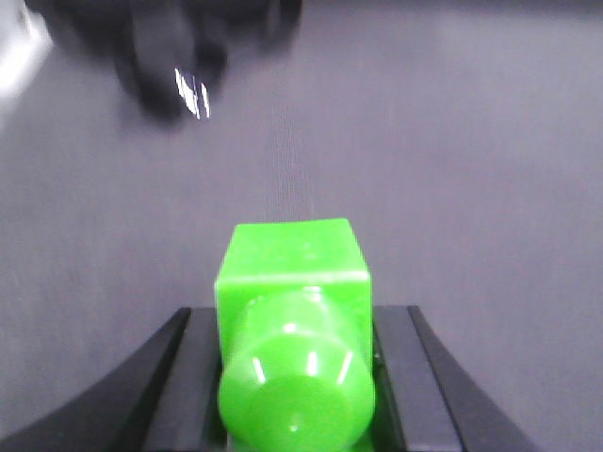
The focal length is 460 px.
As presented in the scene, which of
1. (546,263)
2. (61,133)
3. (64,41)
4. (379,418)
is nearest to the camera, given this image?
(379,418)

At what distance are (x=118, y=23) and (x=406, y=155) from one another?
0.356m

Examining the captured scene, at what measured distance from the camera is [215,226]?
42.3 cm

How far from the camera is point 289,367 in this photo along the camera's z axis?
3.32 inches

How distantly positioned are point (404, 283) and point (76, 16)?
0.452m

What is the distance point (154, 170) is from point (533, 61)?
542 mm

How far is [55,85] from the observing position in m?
0.553

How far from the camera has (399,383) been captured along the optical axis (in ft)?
0.281

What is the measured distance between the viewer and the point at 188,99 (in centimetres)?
53.0

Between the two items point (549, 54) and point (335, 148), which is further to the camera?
point (549, 54)

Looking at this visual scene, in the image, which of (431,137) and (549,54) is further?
(549,54)

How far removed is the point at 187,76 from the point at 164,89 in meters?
0.061

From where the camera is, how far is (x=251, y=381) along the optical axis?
0.280ft

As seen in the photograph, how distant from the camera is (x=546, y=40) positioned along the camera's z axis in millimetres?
699

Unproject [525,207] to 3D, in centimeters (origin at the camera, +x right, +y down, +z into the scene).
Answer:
(23.3, 0.2, 46.4)

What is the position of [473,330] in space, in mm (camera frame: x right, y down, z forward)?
(144, 98, 369)

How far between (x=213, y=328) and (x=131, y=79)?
1.378 feet

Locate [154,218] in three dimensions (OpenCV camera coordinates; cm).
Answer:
(-12.3, 1.2, 42.4)

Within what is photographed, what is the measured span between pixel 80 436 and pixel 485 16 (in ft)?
2.643

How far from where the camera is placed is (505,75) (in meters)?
0.629

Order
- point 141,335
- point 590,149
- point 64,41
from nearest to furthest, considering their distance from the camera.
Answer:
1. point 141,335
2. point 590,149
3. point 64,41

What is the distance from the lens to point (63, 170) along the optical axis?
1.505 ft

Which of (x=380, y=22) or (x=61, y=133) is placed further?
(x=380, y=22)
